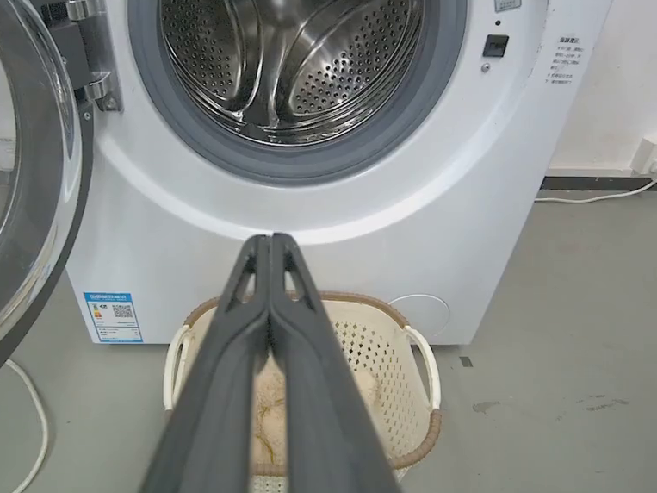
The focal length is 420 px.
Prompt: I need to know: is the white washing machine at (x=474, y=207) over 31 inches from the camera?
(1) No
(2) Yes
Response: 1

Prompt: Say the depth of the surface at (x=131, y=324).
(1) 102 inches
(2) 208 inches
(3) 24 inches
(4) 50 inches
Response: 3

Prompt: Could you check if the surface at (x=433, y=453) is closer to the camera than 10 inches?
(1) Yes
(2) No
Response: 2

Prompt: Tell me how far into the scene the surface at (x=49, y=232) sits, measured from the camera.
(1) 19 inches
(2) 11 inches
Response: 2

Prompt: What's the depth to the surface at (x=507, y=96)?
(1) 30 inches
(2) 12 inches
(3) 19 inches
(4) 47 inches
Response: 3

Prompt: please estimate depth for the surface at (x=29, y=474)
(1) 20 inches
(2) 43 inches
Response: 1

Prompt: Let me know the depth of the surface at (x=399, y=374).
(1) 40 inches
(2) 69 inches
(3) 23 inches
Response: 3

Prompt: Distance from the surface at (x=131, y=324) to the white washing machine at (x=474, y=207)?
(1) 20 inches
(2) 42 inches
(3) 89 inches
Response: 1

